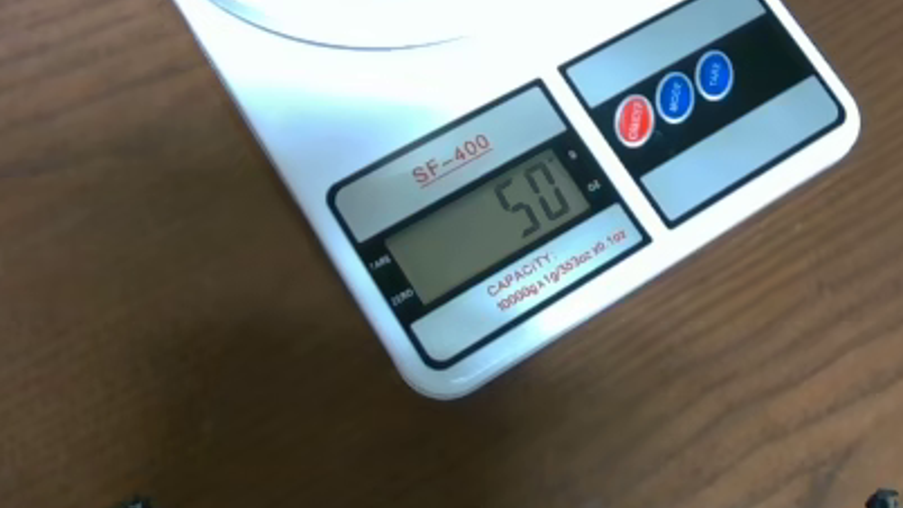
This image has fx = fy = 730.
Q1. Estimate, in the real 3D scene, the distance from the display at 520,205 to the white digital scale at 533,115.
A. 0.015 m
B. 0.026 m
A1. B

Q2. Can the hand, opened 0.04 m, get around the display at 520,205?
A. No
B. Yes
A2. B

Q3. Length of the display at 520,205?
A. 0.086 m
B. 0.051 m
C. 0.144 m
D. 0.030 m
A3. B

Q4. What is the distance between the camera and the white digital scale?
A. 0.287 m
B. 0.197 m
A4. B

